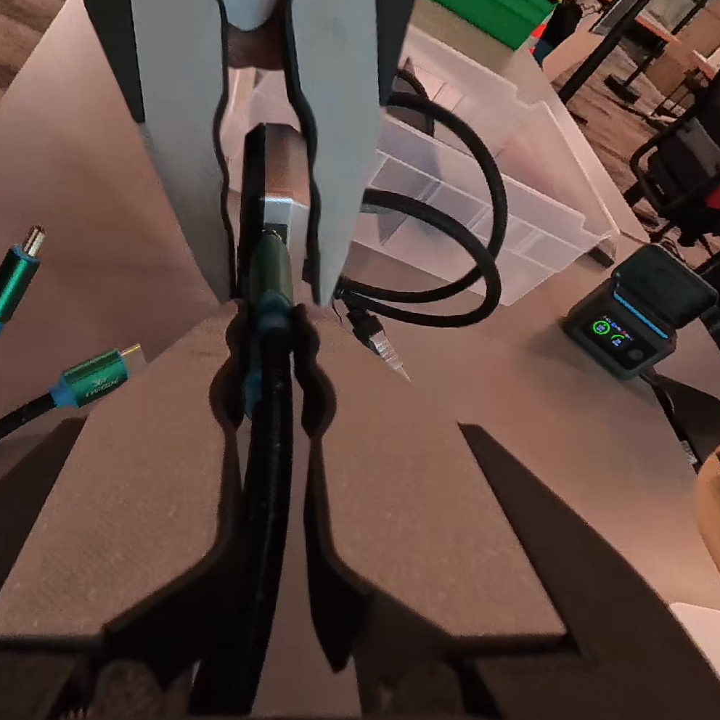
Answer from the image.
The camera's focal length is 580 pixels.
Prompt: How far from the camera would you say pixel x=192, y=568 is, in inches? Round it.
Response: about 3 inches

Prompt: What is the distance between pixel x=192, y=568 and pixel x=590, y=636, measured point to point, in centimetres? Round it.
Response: about 5 centimetres

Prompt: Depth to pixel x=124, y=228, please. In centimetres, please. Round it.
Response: about 34 centimetres

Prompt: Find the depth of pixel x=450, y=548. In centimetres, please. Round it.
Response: about 8 centimetres

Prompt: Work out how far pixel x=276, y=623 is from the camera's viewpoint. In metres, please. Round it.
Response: about 0.25 metres

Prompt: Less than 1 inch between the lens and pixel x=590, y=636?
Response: no

